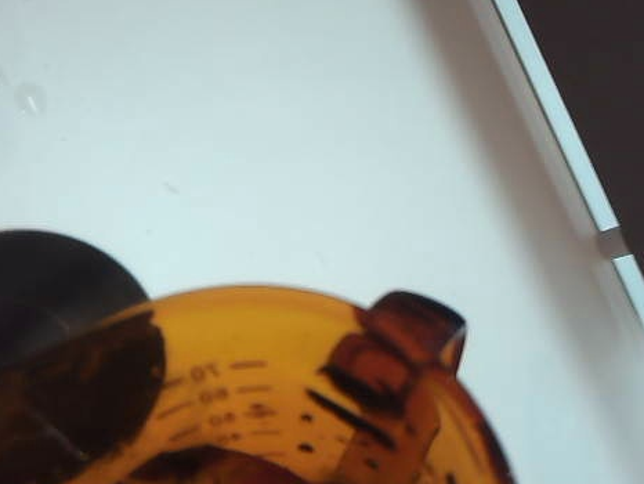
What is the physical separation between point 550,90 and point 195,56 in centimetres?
29.8

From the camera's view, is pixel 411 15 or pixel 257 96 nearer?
pixel 257 96

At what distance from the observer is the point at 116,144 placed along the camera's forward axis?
26.1 cm

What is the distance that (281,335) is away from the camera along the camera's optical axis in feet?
0.26

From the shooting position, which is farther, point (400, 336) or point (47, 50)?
point (47, 50)

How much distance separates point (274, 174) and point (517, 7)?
0.28m

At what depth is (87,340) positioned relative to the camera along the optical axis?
70 mm

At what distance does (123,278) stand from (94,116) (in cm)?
16.7

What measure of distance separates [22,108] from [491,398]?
0.28m

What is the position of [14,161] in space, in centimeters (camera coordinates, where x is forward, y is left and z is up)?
(23.4, 11.2, 2.9)

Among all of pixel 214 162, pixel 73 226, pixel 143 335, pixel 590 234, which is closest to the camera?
pixel 143 335

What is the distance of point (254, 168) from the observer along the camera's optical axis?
302mm

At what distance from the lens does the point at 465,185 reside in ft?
1.32

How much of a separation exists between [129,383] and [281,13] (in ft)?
0.99

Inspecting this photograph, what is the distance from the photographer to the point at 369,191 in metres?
0.35

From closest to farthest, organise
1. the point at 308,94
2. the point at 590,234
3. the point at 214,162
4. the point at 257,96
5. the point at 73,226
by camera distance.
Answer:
1. the point at 73,226
2. the point at 214,162
3. the point at 257,96
4. the point at 308,94
5. the point at 590,234

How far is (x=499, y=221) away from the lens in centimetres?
41.6

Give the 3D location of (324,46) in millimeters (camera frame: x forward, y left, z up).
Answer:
(359, -1, 109)

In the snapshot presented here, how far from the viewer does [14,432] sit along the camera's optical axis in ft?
0.22

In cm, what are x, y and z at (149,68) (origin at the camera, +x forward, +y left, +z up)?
(28.3, 7.6, 7.6)

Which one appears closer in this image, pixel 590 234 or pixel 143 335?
pixel 143 335

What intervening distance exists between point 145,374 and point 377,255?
0.870 feet

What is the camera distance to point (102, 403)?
74 mm
